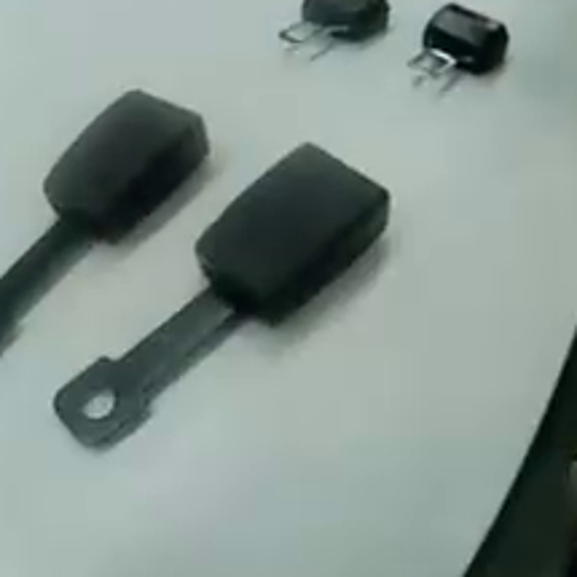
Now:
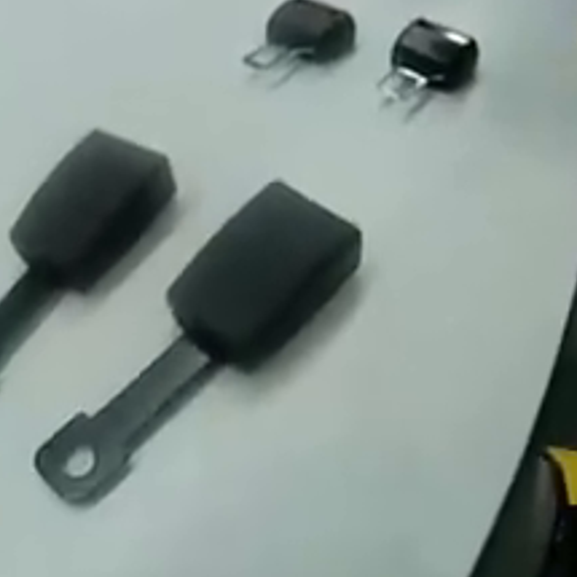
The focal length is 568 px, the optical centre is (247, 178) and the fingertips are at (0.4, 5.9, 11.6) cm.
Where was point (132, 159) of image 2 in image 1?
[167, 118]
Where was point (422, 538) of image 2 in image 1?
[438, 500]
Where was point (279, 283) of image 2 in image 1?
[305, 242]
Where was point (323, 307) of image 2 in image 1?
[349, 266]
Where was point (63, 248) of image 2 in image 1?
[94, 200]
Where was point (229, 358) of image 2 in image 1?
[254, 311]
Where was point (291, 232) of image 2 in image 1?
[319, 192]
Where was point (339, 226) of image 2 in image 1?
[368, 188]
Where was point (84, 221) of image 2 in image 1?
[116, 175]
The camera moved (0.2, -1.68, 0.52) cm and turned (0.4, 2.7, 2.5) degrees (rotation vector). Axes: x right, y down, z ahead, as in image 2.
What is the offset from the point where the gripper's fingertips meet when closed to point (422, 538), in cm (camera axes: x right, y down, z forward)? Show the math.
In image 1: (438, 500)
Lens distortion: too large to triangulate
Depth: about 16.4 cm
Right of the camera: about 6.1 cm
Down from the camera: about 12.6 cm
From the fingertips = (right, down, depth) - fingertips = (6.1, 12.6, 16.4) - (0.4, 5.9, 11.6) = (5.7, 6.7, 4.8) cm
Is that point where the fingertips would close? no
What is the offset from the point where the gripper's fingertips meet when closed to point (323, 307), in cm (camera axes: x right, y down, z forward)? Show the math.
In image 1: (349, 266)
Lens distortion: small
With the camera's turn undone = (349, 266) rotated by (-0.4, -2.7, -2.5) degrees = (325, 265)
Parallax in y = 265 - 307 = -42 px
Pixels from centre = 265 - 178 = 87 px
Depth = (focal length * move down - pixels from centre * move ahead) / parallax = (568 * (-1.68) - 87 * 0.52) / (-42) = (-954.24 - 45.24) / (-42) = -999.48 / (-42) = 23.8 cm
Right of the camera = (x - centre x) * depth / focal length = (323 - 247) * 23.8 / 568 = 3.2 cm
Down from the camera = (y - centre y) * depth / focal length = (307 - 178) * 23.8 / 568 = 5.4 cm
From the fingertips = (right, down, depth) - fingertips = (3.2, 5.4, 23.8) - (0.4, 5.9, 11.6) = (2.8, -0.5, 12.2) cm
Is that point where the fingertips would close? no
